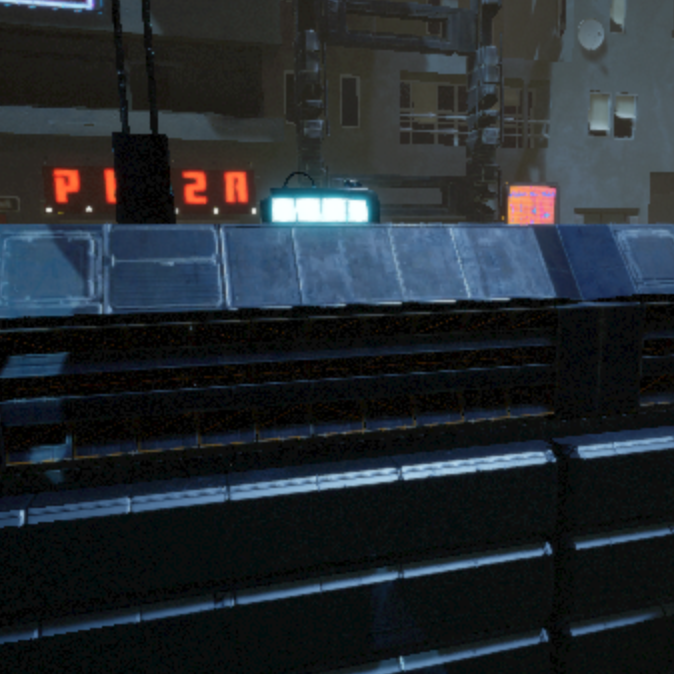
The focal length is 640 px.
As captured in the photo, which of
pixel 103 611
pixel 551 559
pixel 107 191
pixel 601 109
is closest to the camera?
pixel 103 611

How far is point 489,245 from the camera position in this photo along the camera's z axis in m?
6.47

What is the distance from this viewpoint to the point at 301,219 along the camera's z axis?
715 centimetres

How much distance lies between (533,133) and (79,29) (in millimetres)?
12915

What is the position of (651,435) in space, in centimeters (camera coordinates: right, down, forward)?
(328, 103, 637)

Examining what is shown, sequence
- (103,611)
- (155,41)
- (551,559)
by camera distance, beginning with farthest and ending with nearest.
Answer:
(155,41) > (551,559) > (103,611)

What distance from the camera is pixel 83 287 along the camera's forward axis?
5.50 metres

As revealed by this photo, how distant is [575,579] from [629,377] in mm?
2150

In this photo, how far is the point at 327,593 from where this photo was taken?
18.3 feet

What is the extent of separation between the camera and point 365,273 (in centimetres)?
605

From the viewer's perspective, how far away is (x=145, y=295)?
5.56m

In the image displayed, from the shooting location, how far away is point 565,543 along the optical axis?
6201 millimetres

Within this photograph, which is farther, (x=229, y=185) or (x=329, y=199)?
(x=229, y=185)

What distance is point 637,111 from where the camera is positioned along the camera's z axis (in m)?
19.5

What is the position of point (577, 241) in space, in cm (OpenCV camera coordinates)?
(268, -105, 695)

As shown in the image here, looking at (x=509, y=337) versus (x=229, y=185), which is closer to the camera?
(x=509, y=337)

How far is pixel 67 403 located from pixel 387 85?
48.8ft

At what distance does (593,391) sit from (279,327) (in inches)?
129

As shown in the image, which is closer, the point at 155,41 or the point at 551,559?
the point at 551,559

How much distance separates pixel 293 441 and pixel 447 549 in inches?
71.7

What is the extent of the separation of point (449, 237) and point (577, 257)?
5.13 ft

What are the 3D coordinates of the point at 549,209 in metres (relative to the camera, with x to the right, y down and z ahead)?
(6.52, -3.85, 19.26)

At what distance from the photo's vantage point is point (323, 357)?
5.77m
